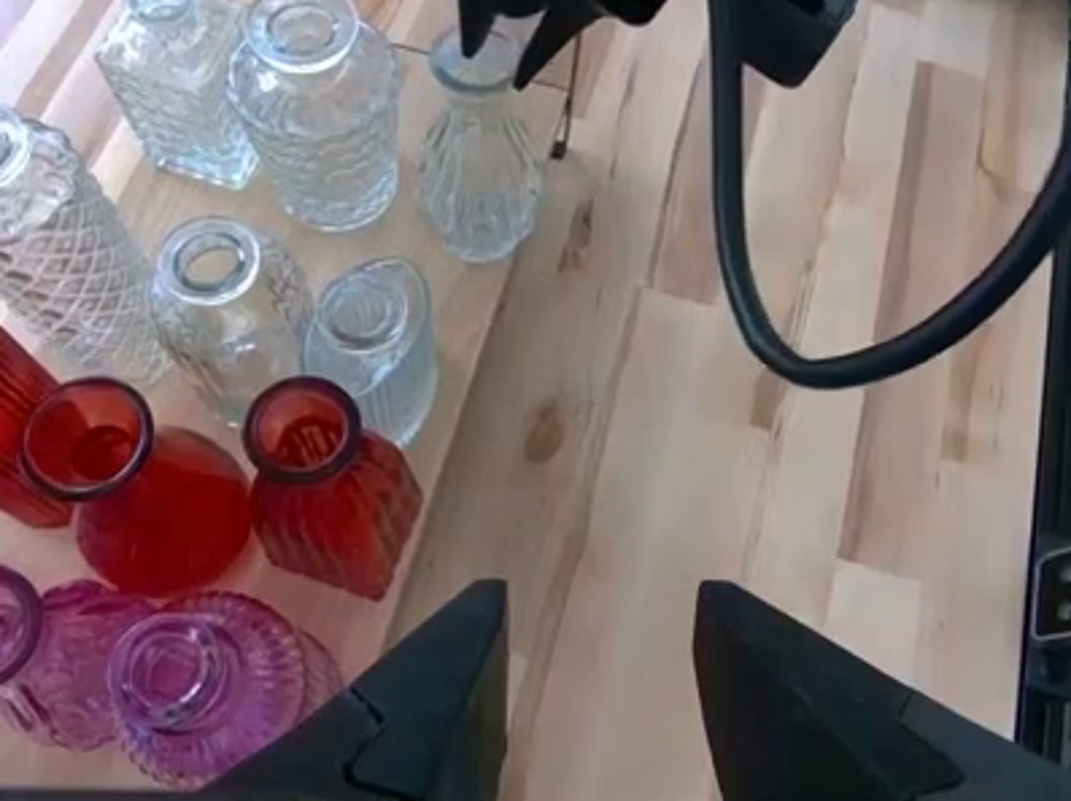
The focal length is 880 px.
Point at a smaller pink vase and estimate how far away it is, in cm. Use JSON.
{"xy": [9, 648], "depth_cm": 24.7}
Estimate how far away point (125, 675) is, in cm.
23.5
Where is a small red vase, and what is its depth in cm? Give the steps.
Pixel: (155, 484)
Opposite edges: (87, 557), (174, 427)
Size in pixels = sqrt((174 - 87)^2 + (557 - 427)^2) = 156 px
True size ≈ 5.8 cm
Distance from the camera = focal length * true size / size in pixels = 880 * 5.8 / 156 = 32.7 cm
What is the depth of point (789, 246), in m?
0.495
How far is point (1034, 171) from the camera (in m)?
0.524
